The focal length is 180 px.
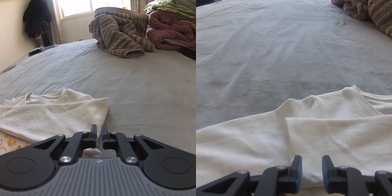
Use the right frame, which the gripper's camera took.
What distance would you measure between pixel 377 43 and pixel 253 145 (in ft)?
1.554

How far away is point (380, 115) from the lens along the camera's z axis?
0.231 meters

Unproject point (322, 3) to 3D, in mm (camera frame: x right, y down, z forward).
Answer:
(146, -538, 894)

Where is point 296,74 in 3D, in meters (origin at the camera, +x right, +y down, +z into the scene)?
(0.004, -0.041, 0.312)

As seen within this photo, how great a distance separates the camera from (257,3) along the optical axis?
0.810 m

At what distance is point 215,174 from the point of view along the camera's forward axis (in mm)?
159

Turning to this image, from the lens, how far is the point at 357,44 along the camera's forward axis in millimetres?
455

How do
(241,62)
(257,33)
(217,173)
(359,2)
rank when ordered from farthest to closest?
(359,2), (257,33), (241,62), (217,173)

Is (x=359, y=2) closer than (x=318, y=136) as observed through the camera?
No

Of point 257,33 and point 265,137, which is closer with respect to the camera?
point 265,137

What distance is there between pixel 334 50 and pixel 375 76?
11.7 centimetres

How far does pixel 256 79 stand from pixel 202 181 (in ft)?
0.609

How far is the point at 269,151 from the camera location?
7.39 inches

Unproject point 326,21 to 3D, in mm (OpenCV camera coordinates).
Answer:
(110, -281, 599)

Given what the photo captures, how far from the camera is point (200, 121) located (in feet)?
0.719

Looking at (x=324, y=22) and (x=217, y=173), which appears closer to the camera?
(x=217, y=173)

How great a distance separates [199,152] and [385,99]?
0.921 feet

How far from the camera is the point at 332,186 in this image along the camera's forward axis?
0.302 feet

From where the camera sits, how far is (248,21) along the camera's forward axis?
0.553m

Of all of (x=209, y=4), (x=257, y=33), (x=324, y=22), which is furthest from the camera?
(x=209, y=4)

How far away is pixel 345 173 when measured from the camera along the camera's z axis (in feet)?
0.302

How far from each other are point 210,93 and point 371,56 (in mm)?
369

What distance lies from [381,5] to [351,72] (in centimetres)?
44.3
